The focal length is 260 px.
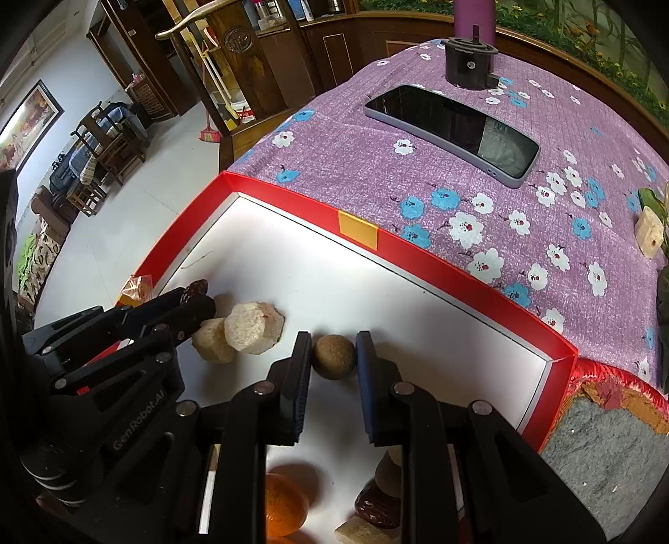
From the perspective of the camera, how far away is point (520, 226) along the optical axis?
13.7cm

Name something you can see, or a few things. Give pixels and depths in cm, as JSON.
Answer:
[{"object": "brown ball", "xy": [334, 356], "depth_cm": 10.6}]

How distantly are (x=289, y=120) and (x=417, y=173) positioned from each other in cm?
14.5

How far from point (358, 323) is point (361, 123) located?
0.187 metres

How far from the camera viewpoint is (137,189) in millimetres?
1842

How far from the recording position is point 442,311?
125 millimetres

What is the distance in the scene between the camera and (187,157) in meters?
1.766

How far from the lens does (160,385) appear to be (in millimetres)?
72

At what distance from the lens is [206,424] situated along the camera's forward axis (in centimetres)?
6.1

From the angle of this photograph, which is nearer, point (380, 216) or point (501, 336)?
point (501, 336)

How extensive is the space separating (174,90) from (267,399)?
12.479 ft

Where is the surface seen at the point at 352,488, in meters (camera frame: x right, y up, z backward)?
(0.010, -0.105, -0.095)

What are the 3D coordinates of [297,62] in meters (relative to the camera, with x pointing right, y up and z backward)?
(-0.113, 0.703, -0.624)

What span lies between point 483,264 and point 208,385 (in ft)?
0.592

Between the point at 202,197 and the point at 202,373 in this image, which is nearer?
the point at 202,373

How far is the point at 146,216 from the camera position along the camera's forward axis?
61.90 inches

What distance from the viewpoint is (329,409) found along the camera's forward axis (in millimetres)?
116

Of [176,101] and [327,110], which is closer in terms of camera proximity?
[327,110]
